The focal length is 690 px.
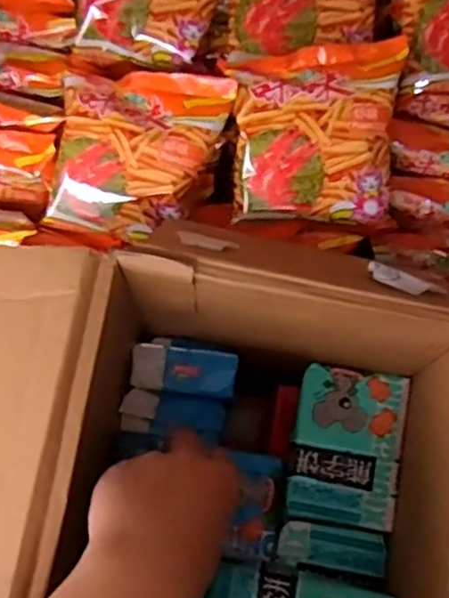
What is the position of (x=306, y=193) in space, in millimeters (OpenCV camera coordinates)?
(64, -82, 545)

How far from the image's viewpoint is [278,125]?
0.537 metres

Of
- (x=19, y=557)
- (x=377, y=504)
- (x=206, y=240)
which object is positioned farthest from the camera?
(x=377, y=504)

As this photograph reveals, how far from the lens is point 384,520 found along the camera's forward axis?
0.539 metres

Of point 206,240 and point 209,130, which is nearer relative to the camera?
point 206,240

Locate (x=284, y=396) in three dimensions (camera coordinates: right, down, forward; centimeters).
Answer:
(5.4, 8.8, 61.3)

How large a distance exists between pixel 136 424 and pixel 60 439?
158 millimetres

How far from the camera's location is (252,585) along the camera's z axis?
1.578 feet

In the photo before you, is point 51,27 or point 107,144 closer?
point 107,144

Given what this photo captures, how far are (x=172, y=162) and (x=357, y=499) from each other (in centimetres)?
30.1

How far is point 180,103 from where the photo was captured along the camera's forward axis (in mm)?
539

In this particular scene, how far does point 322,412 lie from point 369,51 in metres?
0.285

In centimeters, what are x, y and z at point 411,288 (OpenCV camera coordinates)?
(12.4, -0.6, 45.9)

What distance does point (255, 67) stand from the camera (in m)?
0.549

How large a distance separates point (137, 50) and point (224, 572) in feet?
1.379

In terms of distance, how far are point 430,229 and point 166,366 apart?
25.6 centimetres

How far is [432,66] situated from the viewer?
0.587 metres

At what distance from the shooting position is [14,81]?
62.3 cm

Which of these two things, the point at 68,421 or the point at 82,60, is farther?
the point at 82,60

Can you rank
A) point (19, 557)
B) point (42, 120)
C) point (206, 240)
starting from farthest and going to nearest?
point (42, 120) → point (206, 240) → point (19, 557)

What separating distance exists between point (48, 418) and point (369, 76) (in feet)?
1.147

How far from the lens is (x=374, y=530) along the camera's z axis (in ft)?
1.753

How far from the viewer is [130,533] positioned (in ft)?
1.152
